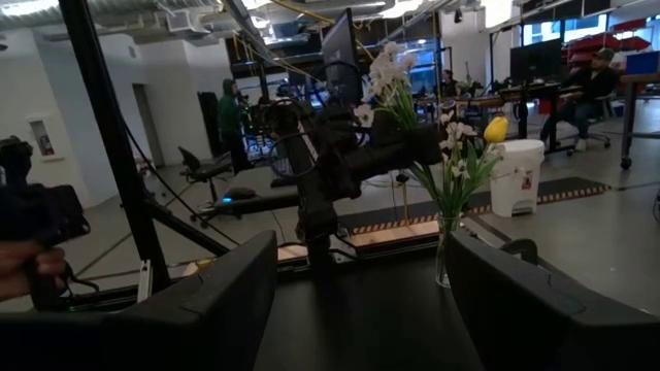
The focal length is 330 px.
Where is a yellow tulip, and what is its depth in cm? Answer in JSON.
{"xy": [498, 127], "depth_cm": 59.5}
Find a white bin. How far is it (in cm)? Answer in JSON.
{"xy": [517, 171], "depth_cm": 275.8}
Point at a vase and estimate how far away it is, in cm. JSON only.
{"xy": [448, 223], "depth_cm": 63.8}
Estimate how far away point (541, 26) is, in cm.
508.4
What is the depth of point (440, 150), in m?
0.54
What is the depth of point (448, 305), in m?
0.60
